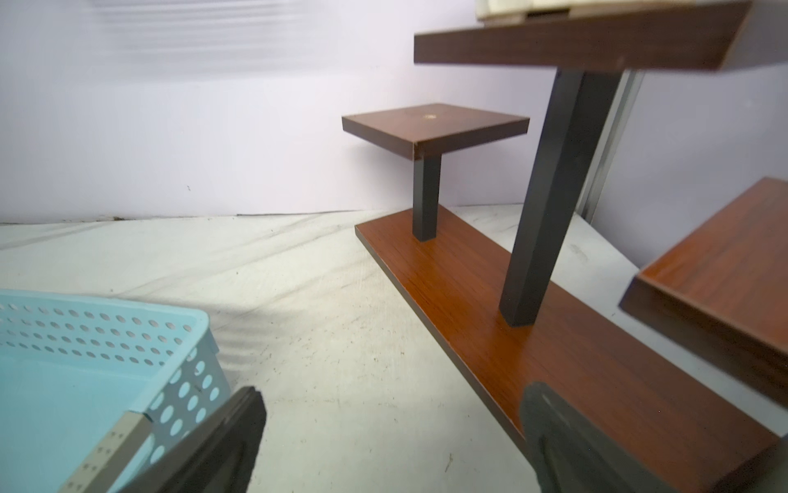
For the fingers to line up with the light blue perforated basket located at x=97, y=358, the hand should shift 26.1 cm to the left.
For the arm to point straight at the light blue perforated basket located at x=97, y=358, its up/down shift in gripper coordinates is 10.9 cm down.
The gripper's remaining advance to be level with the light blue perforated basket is 11.1 cm.
